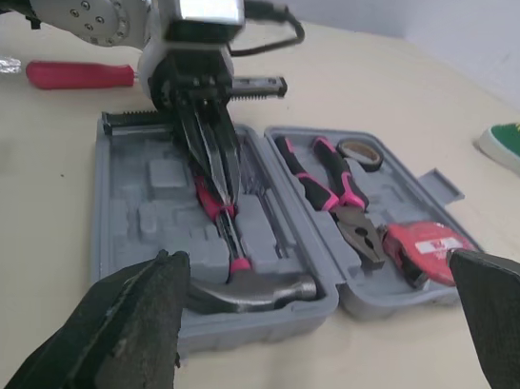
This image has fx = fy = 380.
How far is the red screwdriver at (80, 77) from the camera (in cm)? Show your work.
Real span: about 2.2 cm
Edges: (80, 63), (80, 88)
Span in pixels = 88 - 63 = 25 px
Depth = focal length * real span / span in pixels = 380 * 2.2 / 25 = 33.4 cm
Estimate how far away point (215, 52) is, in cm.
25.5
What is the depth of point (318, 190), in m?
0.267
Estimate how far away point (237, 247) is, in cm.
21.3
